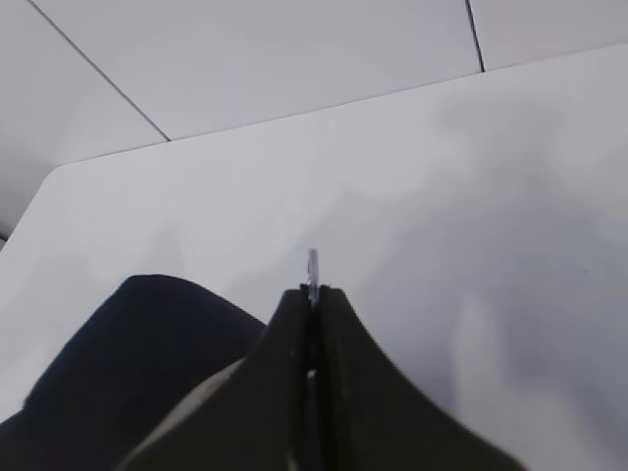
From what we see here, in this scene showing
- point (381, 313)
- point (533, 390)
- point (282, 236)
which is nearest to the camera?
point (533, 390)

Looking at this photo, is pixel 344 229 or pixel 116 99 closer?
pixel 344 229

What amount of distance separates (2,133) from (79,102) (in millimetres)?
196

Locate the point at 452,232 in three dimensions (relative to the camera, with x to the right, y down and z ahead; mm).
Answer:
(111, 12, 392)

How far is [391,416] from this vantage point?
67 millimetres

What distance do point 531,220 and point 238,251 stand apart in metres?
0.28

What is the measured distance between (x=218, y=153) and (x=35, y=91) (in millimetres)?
269

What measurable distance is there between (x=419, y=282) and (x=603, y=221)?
135 millimetres

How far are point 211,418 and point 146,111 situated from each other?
631mm

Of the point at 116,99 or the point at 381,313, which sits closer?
the point at 381,313

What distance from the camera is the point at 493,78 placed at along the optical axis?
18.45 inches

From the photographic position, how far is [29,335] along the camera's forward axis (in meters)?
0.57

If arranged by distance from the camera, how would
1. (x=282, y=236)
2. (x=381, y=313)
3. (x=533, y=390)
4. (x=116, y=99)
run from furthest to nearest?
(x=116, y=99) > (x=282, y=236) > (x=381, y=313) > (x=533, y=390)

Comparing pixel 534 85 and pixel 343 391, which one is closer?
pixel 343 391

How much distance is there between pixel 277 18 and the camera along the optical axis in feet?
1.57

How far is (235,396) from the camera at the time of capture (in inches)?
2.88

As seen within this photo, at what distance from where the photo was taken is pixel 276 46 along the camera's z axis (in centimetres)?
50.7

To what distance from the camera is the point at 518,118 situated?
0.43 m

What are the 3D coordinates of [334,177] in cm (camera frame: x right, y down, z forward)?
(1.8, -4.1, 49.2)

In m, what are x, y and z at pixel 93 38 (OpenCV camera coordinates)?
(-0.252, -0.203, 0.551)

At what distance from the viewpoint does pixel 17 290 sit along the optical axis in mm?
641

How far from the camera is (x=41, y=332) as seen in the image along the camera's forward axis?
0.56 metres

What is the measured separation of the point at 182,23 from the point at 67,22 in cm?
13.9
